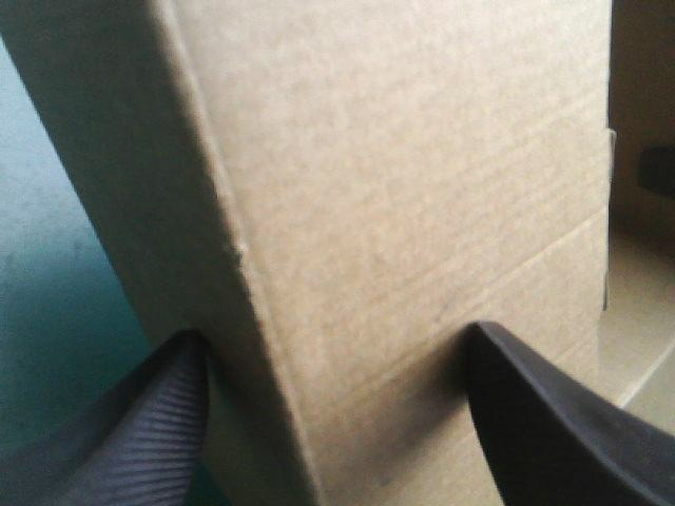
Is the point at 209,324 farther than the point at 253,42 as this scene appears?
Yes

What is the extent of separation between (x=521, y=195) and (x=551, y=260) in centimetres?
2.4

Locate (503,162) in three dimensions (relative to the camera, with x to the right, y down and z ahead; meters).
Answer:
(0.035, -0.013, 0.108)

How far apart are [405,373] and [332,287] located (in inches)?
1.20

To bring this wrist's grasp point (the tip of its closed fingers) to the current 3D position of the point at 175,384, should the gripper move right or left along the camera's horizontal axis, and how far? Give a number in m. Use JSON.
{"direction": "left", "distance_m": 0.031}

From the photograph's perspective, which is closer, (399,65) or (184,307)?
(399,65)

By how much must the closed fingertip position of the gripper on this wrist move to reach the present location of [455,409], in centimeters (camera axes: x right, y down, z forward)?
(2.7, 1.1, 0.2)

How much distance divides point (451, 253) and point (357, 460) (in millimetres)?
46

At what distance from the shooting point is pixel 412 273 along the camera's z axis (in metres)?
0.101

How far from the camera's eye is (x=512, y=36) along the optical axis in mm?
100

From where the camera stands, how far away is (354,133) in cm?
8.5

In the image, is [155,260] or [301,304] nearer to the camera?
[301,304]

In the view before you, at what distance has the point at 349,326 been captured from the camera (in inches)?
3.75

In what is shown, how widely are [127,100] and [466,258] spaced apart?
0.071 metres

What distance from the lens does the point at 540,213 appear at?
12.1 centimetres

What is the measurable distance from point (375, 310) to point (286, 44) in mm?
50

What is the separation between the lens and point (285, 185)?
0.080m

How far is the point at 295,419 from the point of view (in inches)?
3.72

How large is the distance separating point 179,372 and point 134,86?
0.173 ft

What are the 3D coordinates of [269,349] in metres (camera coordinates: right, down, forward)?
(-0.011, 0.021, 0.088)

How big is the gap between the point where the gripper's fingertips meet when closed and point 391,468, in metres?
0.024

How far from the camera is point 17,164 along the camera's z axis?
0.282 m

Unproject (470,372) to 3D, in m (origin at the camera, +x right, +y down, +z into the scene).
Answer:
(0.030, 0.032, 0.116)

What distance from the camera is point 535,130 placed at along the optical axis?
4.39 inches

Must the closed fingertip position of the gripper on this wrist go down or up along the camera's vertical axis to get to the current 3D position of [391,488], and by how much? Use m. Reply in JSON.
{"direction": "down", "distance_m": 0.026}
